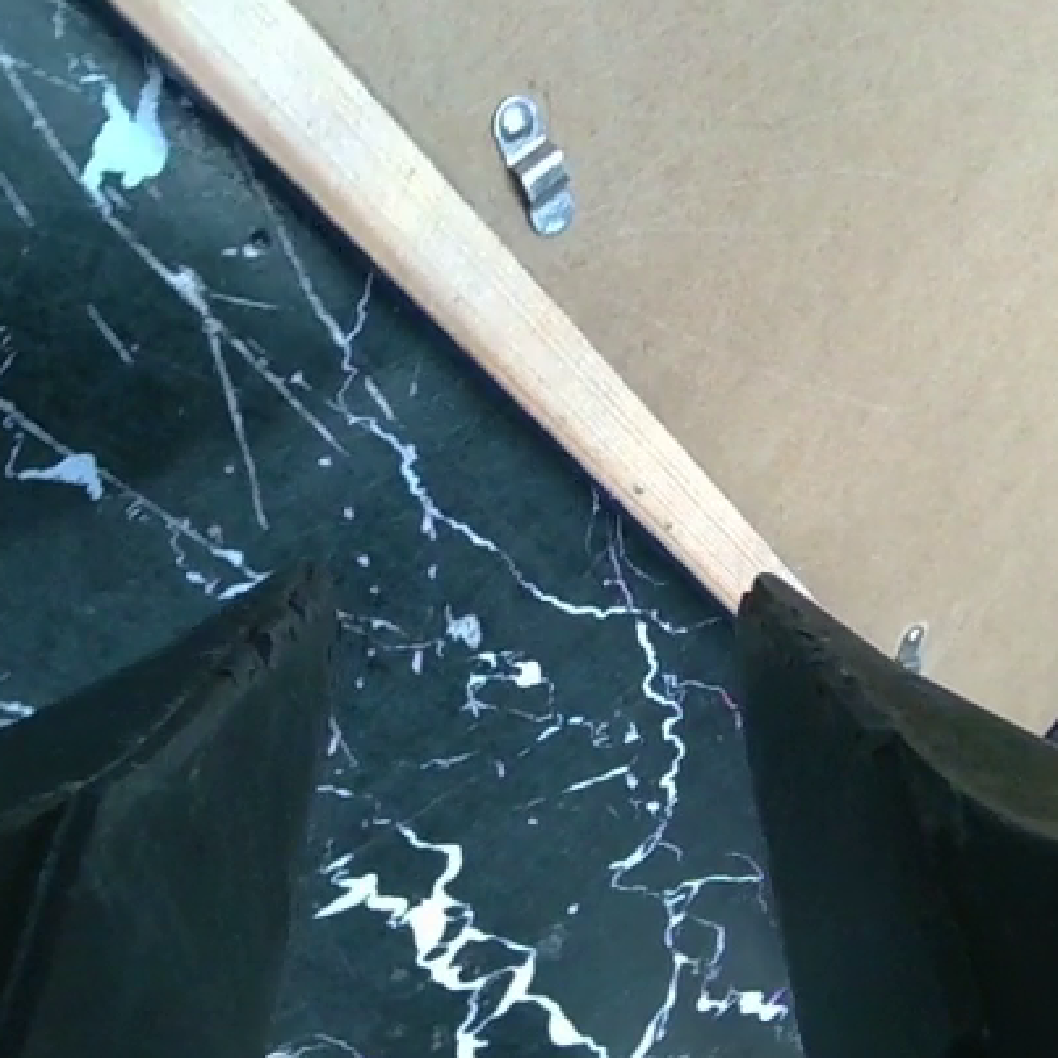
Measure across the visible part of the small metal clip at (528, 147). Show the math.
True size ≈ 2.2 cm
Edges: (507, 100), (564, 229)
Size in the image = √((564 - 507)² + (229 - 100)²) = 141 px
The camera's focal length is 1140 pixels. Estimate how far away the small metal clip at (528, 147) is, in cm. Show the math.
Distance = focal length × true size / size in the image = 1140 × 2.2 / 141 = 17.8 cm
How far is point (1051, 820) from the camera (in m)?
0.07
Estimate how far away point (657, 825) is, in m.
0.28
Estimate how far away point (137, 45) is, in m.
0.14
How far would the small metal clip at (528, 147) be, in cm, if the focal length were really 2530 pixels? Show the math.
Distance = focal length × true size / size in the image = 2530 × 2.2 / 141 = 39.5 cm
